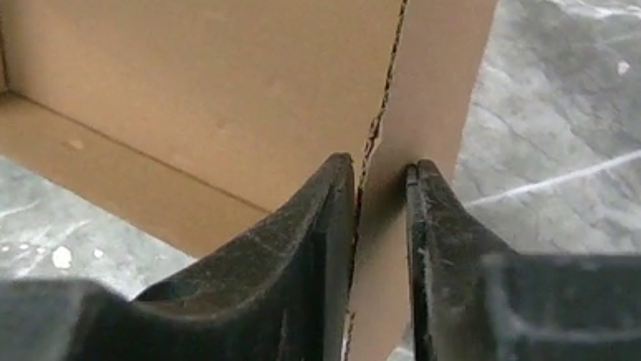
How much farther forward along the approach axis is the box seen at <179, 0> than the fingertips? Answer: roughly 7.6 cm
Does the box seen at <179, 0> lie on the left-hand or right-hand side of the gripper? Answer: left
